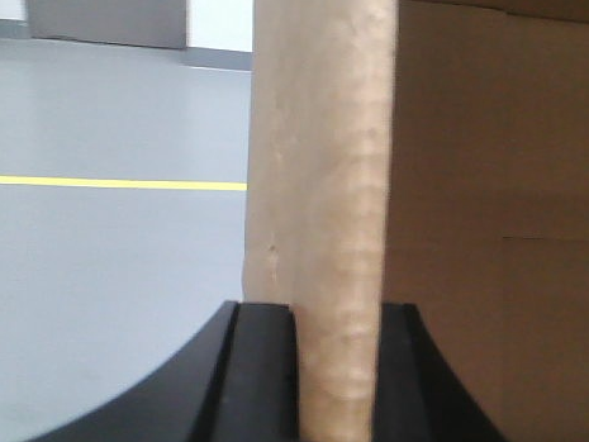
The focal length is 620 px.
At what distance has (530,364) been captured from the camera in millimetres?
353

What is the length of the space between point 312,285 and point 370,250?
0.02 metres

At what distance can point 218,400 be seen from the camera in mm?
87

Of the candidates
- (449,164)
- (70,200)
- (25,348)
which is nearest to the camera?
(449,164)

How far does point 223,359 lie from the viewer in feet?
0.32

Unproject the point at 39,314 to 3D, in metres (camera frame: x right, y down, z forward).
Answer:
(-0.652, 0.239, 1.638)

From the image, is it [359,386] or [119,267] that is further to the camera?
[119,267]

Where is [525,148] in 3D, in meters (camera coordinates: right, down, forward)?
(0.128, -0.040, 0.346)

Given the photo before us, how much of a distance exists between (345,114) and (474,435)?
1.92 inches

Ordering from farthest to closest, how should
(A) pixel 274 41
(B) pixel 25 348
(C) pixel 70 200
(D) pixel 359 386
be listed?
(C) pixel 70 200
(B) pixel 25 348
(A) pixel 274 41
(D) pixel 359 386

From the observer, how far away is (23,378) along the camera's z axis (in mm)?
1442

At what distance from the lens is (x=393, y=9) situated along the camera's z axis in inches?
3.71

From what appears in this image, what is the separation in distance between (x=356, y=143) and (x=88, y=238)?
184.0 centimetres

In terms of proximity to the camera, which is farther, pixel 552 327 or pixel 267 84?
pixel 552 327

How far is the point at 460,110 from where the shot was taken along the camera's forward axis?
0.34 meters

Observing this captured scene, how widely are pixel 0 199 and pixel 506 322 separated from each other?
2.14 meters

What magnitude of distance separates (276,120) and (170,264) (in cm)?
161.0

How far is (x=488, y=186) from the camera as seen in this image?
345 millimetres

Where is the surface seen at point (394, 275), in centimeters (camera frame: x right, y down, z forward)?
(5.4, 2.9, 33.7)

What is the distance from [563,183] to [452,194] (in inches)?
2.65

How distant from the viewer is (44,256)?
1626 mm

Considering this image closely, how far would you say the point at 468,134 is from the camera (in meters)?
0.34

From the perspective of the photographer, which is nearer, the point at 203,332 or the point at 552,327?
the point at 203,332
